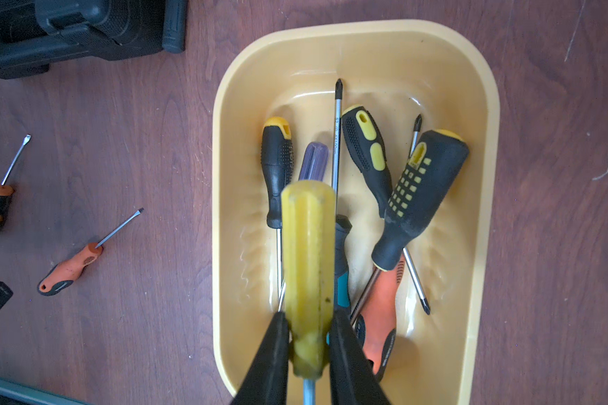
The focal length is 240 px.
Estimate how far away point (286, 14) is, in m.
0.204
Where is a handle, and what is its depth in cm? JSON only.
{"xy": [365, 144], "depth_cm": 16.9}
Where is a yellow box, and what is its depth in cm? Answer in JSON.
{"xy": [409, 68], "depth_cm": 15.9}
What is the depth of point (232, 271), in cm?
17.6
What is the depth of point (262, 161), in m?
0.193
